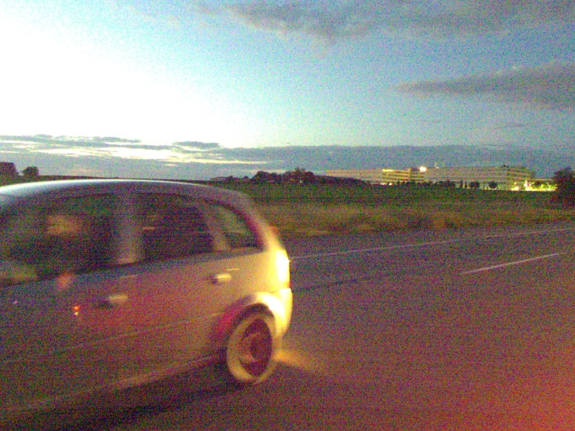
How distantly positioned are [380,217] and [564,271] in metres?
12.8

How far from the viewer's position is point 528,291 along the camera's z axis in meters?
8.71

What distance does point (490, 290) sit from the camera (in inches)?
342

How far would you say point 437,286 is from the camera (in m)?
8.89

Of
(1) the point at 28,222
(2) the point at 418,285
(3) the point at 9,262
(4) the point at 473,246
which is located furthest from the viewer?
(4) the point at 473,246

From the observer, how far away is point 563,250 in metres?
15.7

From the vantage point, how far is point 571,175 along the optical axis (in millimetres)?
60122

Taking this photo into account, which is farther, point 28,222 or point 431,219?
point 431,219

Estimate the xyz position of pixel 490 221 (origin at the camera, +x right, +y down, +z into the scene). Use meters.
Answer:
(12.03, 0.30, 31.63)

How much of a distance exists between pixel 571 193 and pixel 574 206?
7.42 metres

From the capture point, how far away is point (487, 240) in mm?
19123

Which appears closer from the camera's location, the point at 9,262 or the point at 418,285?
the point at 9,262

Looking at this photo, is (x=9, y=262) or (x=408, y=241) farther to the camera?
(x=408, y=241)

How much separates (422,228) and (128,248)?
2259cm

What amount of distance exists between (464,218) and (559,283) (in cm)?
2201

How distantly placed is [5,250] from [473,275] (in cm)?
902

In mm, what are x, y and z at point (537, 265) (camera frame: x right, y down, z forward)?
(5556, 1082, 12033)

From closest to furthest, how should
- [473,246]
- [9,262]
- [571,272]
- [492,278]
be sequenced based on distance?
[9,262] < [492,278] < [571,272] < [473,246]

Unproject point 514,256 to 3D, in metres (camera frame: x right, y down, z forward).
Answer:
(5.81, 1.02, 13.78)

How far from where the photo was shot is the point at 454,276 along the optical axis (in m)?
10.0

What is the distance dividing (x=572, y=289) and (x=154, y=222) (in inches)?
310

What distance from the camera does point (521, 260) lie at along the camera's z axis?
13.1 m

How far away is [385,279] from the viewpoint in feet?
31.0
